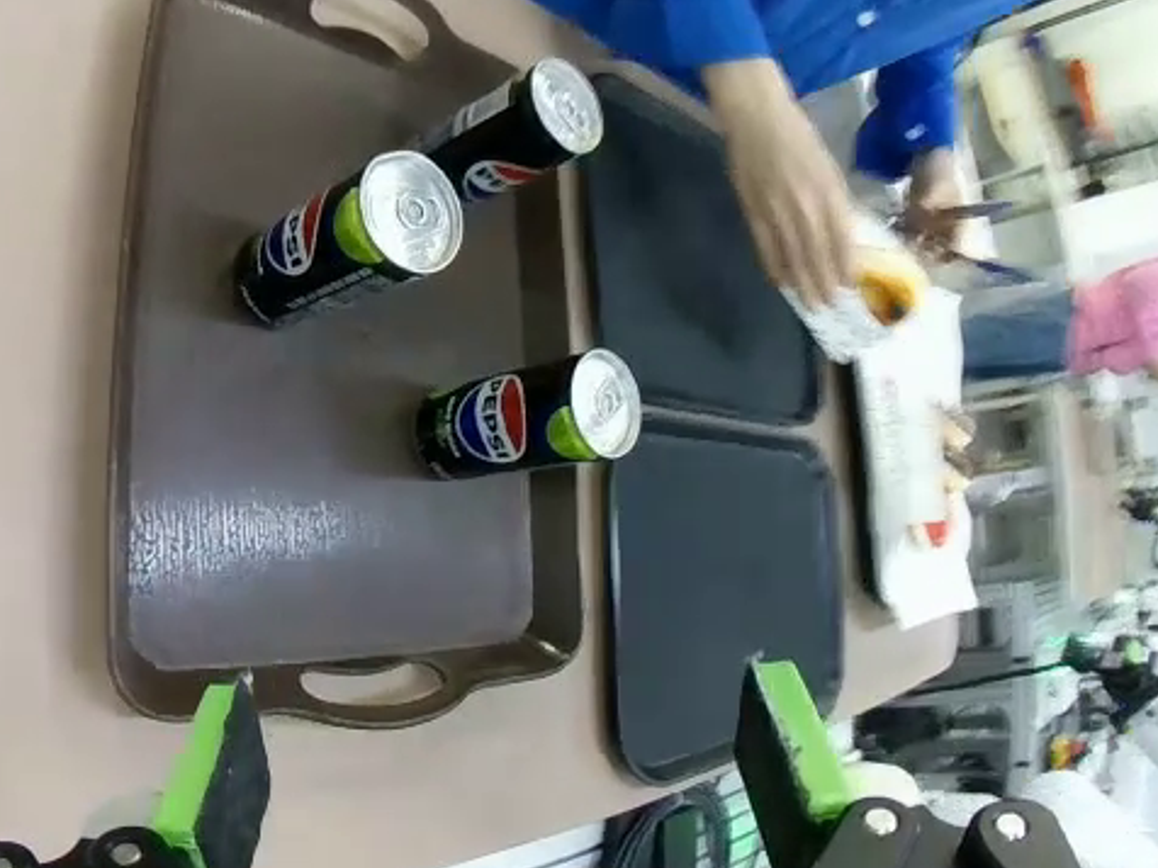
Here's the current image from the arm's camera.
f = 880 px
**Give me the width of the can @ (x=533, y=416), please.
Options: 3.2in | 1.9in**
1.9in

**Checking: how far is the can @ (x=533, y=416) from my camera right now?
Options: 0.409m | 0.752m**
0.409m

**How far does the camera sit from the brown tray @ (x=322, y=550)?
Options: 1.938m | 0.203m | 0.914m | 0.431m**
0.431m

